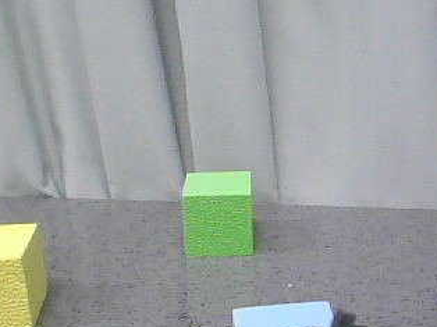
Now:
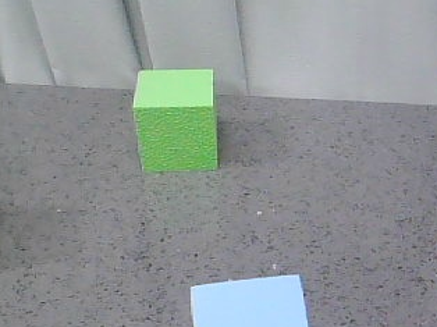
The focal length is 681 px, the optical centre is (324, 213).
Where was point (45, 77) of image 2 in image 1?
[101, 192]
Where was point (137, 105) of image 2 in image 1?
[185, 194]
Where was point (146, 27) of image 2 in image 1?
[193, 143]
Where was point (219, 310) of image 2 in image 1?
[257, 325]
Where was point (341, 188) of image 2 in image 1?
[364, 268]
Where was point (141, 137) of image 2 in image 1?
[186, 223]
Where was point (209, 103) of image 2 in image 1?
[247, 193]
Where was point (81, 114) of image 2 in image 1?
[132, 218]
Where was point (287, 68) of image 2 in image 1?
[314, 180]
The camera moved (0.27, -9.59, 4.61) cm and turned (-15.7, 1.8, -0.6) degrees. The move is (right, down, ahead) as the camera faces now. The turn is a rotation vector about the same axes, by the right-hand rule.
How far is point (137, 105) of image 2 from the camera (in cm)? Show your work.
In image 1: (185, 194)
Lens distortion: small
With the camera's turn undone = (185, 194) rotated by (15.7, -1.8, 0.6) degrees = (156, -2)
Disparity in y = -2 - 105 = -107 px
Pixels from centre = -2 - 213 = -215 px
Depth = (focal length * move down - pixels from centre * move ahead) / disparity = (681 * (-9.59) - (-215) * 4.61) / (-107) = (-6530.79 - (-991.15)) / (-107) = -5539.64 / (-107) = 51.8 cm
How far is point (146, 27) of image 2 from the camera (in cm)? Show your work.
In image 1: (193, 143)
Lens distortion: small
With the camera's turn undone = (193, 143) rotated by (15.7, -1.8, 0.6) degrees = (162, -59)
Disparity in y = -59 - 27 = -86 px
Pixels from centre = -59 - 213 = -272 px
Depth = (focal length * move down - pixels from centre * move ahead) / disparity = (681 * (-9.59) - (-272) * 4.61) / (-86) = (-6530.79 - (-1253.92)) / (-86) = -5276.87 / (-86) = 61.4 cm
